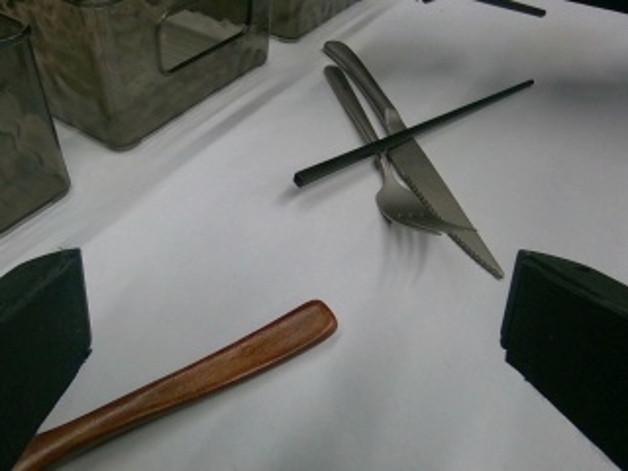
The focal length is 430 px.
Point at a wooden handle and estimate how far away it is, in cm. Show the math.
Pixel: (295, 332)
Edges: (166, 376), (180, 404)
Apparent size = sqrt((180 - 166)^2 + (404 - 376)^2) = 31 px
Actual size ≈ 1.1 cm
Depth = focal length * actual size / apparent size = 430 * 1.1 / 31 = 15.3 cm
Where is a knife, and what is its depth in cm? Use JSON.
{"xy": [420, 175], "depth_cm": 23.2}
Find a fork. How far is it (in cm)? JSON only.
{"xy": [403, 210], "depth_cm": 21.3}
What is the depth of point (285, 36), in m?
0.34
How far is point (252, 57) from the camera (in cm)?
29.3
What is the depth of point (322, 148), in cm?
24.8
